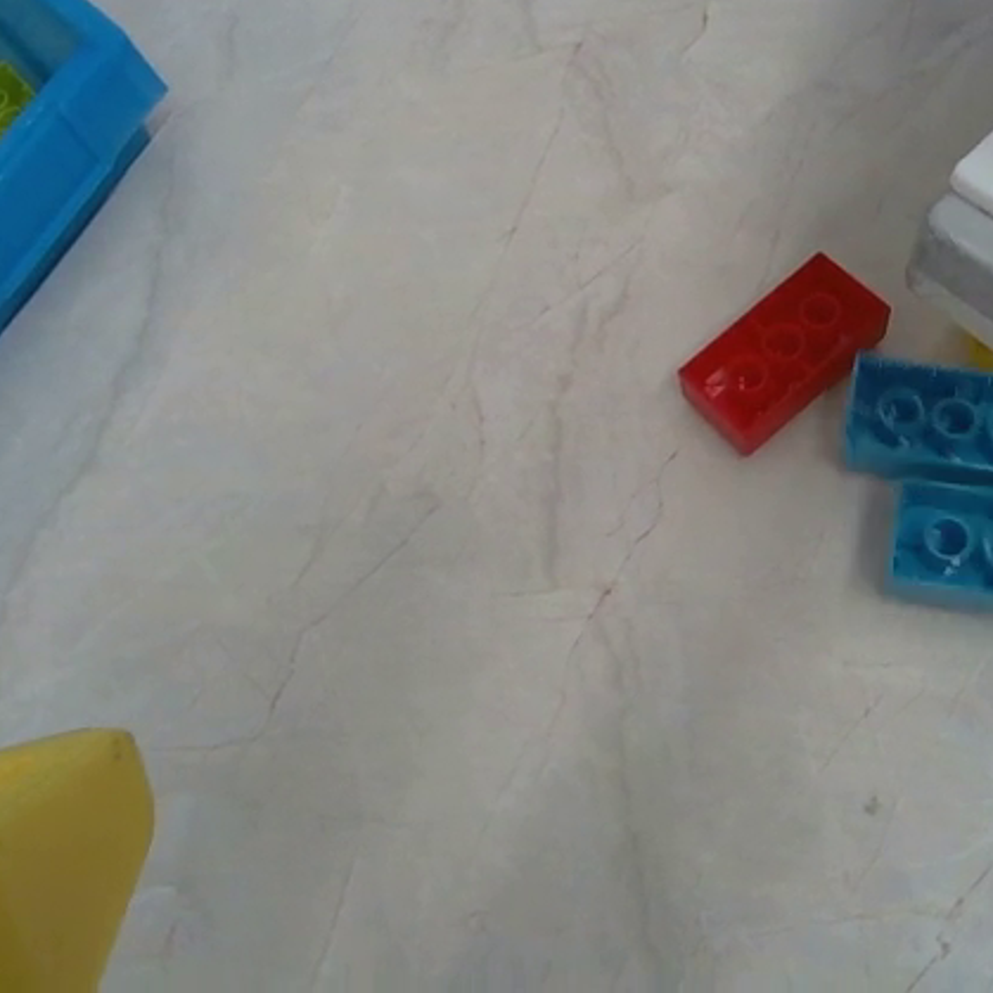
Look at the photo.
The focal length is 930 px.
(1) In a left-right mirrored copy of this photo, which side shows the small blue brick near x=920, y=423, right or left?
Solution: left
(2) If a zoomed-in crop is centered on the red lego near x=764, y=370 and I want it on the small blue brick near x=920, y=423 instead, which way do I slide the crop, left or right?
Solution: right
